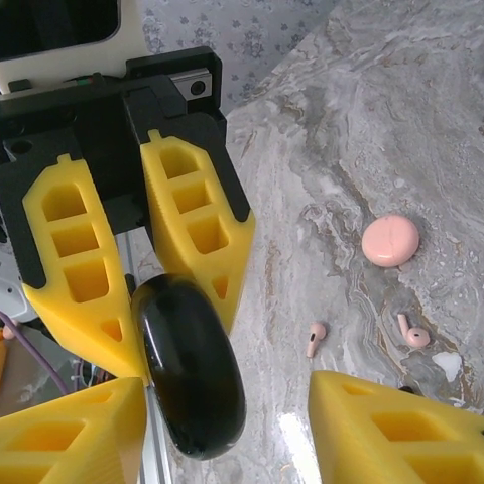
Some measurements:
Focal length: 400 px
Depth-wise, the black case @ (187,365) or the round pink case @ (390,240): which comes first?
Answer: It looks like the black case is nearer.
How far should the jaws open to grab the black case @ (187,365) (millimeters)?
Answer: I'd estimate 20 mm.
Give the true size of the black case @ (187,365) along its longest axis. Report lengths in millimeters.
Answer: It measures roughly 44 mm.
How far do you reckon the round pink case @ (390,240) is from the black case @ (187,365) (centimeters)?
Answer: My estimate is 30 cm.
